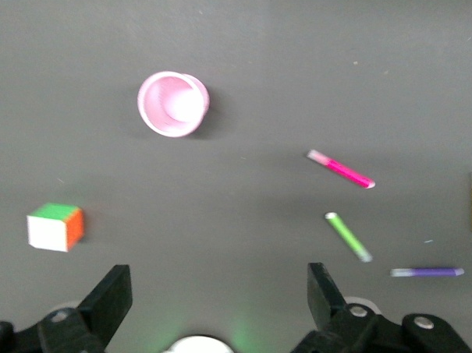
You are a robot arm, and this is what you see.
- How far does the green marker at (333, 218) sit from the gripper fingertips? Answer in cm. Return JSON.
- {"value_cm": 44.0}
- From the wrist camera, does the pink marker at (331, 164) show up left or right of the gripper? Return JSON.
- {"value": "right"}
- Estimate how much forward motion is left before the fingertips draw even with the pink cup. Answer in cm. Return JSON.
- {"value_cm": 35.1}
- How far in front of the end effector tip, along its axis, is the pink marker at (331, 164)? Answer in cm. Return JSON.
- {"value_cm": 37.8}
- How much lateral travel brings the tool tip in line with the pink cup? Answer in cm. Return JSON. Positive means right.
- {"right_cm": -10.0}
